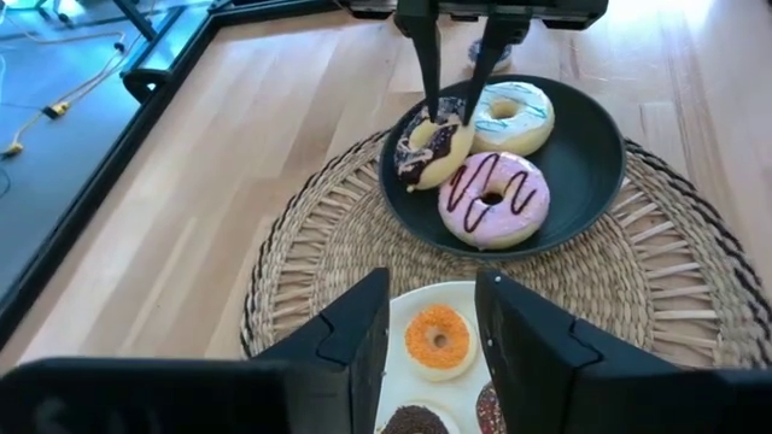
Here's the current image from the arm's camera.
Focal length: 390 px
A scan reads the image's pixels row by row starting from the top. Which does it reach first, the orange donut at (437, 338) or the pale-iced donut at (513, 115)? The pale-iced donut
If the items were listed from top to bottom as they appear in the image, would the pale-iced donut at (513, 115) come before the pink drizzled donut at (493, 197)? Yes
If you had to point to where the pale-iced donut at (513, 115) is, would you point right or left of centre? Right
